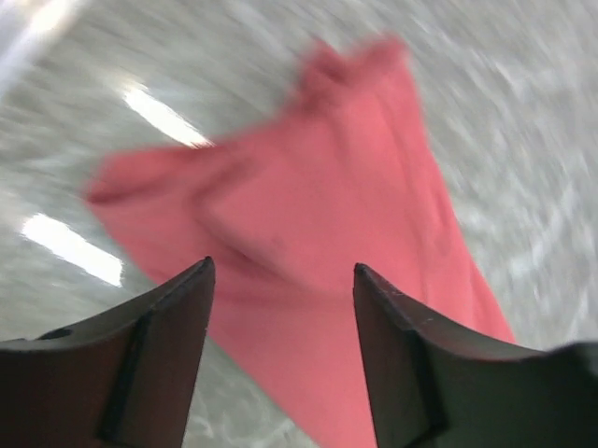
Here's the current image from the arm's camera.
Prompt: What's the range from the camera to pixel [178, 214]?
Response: Around 27.0 cm.

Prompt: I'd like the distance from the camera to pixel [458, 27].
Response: Around 33.0 cm.

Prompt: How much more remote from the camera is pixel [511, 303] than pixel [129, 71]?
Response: Around 16.2 cm.

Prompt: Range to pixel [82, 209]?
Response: Around 24.8 cm.

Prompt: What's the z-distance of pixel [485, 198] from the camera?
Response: Around 37.1 cm.

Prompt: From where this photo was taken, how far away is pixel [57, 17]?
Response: Around 22.7 cm.

